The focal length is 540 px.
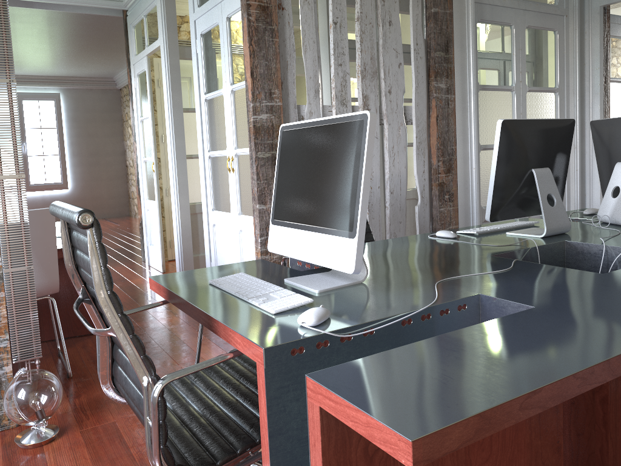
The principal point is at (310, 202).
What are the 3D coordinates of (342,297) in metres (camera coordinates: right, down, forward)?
(0.09, 0.25, 1.42)

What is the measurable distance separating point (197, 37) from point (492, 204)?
2784 mm

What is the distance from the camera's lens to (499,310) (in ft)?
4.39

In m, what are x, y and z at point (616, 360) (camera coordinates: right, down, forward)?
(0.54, 0.28, 0.95)

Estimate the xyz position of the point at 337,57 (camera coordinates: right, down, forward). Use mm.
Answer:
(154, -825, 3057)

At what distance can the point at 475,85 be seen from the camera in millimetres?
3550

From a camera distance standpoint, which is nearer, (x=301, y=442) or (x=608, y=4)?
(x=301, y=442)

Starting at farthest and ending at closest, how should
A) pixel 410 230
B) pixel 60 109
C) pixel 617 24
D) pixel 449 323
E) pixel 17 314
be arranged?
pixel 60 109 → pixel 410 230 → pixel 617 24 → pixel 17 314 → pixel 449 323

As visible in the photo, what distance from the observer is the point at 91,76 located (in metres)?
11.2

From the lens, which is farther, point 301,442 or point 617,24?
point 617,24

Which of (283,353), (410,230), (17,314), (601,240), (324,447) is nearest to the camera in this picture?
(324,447)

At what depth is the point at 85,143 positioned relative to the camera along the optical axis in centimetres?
1144

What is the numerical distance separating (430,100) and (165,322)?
2.36 metres

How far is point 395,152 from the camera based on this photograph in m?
3.31

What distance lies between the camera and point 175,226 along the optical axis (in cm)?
494

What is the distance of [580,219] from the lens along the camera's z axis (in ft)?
8.82

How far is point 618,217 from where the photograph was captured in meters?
2.37

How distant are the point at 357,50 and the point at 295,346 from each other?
2.37 metres

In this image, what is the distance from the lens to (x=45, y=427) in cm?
225

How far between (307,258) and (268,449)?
1.88ft

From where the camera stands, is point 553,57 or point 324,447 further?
point 553,57

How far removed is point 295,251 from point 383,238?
12.2 feet

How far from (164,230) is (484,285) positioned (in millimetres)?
5133
